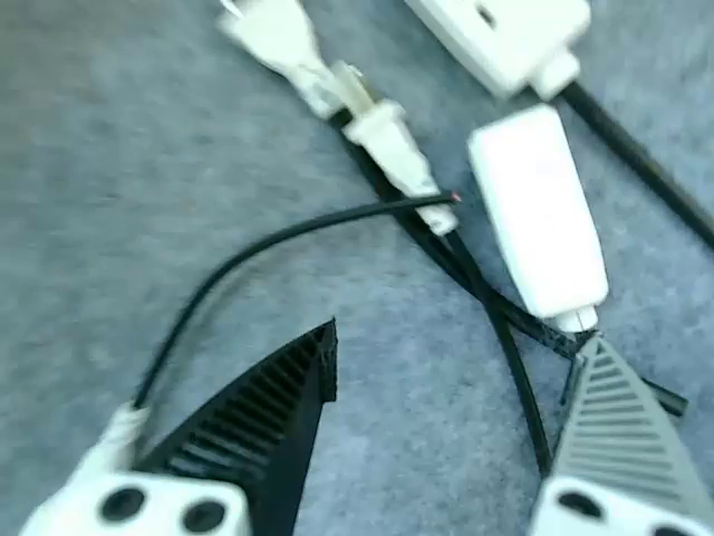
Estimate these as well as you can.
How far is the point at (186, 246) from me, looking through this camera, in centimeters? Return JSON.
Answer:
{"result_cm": 16.6}
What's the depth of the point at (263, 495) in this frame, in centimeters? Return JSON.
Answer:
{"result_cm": 8.1}
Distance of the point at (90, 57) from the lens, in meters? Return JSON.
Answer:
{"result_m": 0.165}
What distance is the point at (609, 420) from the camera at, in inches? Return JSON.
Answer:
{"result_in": 3.6}
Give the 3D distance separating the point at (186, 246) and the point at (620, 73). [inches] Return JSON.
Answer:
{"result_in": 5.4}
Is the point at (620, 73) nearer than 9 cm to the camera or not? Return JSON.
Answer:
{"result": false}
